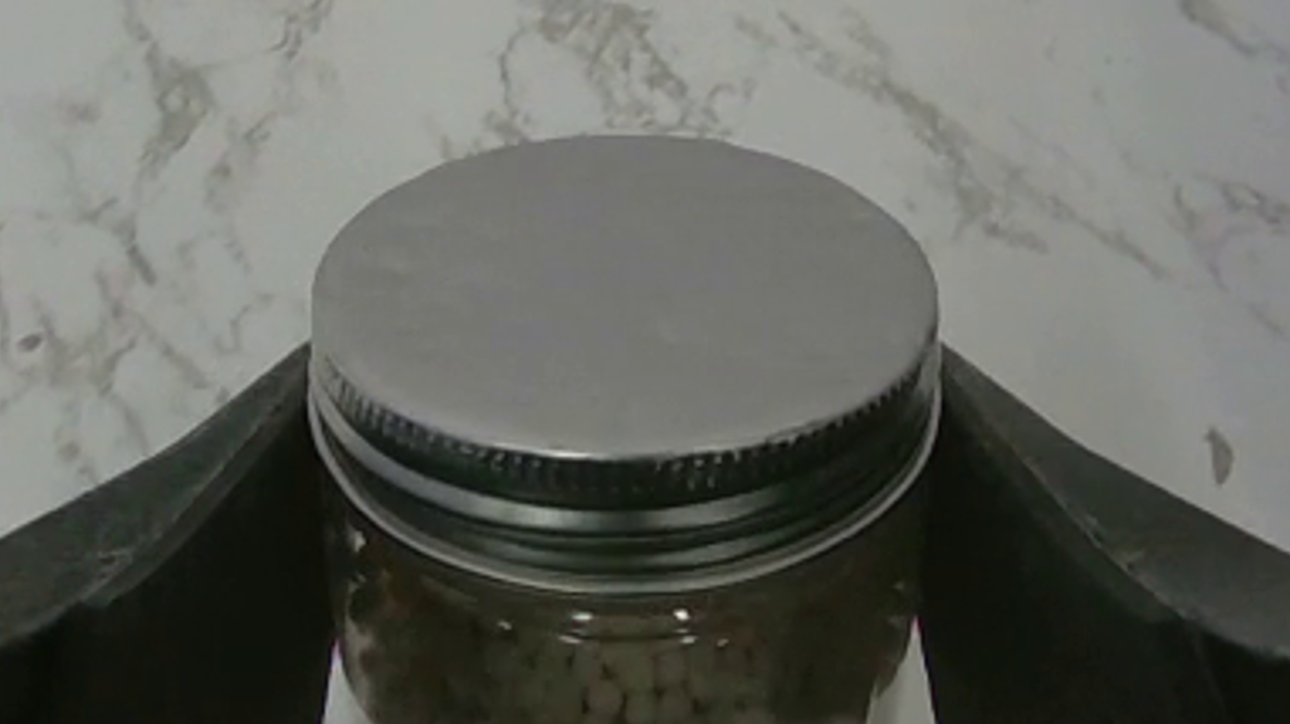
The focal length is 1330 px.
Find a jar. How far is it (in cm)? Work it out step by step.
Pixel: (628, 373)
Opposite edges: (333, 568), (915, 568)
Size in pixels = 915 − 333 = 582 px
Actual size ≈ 5.2 cm
Depth = focal length × actual size / size in pixels = 1330 × 5.2 / 582 = 11.9 cm
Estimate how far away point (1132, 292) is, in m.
0.301
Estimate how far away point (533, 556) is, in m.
0.104
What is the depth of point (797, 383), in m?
0.110
